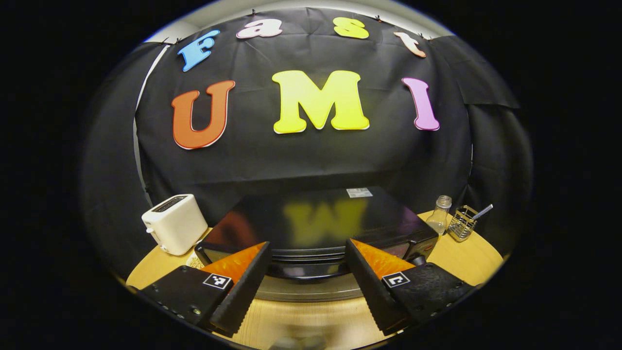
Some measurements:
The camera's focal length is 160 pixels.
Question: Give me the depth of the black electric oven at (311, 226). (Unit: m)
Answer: About 0.197 m.

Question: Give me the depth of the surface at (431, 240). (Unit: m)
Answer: About 0.133 m.

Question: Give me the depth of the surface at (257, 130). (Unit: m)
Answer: About 0.482 m.

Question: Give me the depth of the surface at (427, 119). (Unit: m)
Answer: About 0.476 m.

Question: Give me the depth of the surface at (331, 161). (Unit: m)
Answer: About 0.514 m.

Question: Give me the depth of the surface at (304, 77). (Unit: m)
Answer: About 0.459 m.

